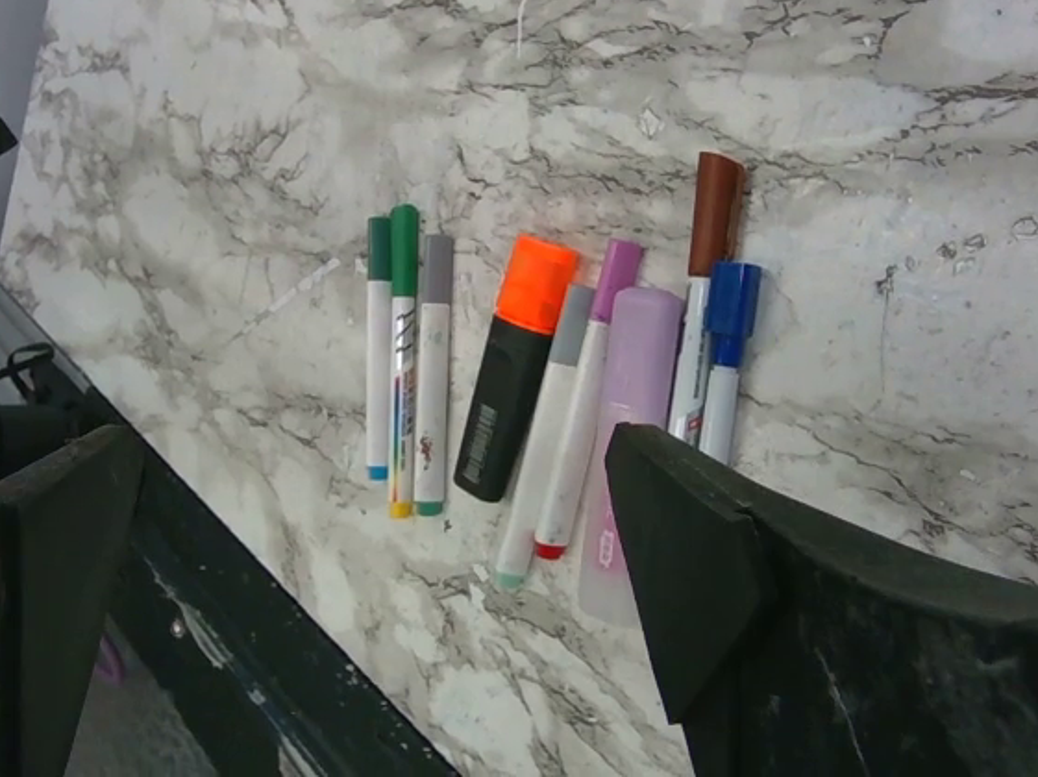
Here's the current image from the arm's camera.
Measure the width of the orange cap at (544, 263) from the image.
2.4cm
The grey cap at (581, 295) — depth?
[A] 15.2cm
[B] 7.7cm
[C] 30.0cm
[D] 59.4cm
C
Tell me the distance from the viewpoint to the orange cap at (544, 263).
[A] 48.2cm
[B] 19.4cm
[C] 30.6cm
C
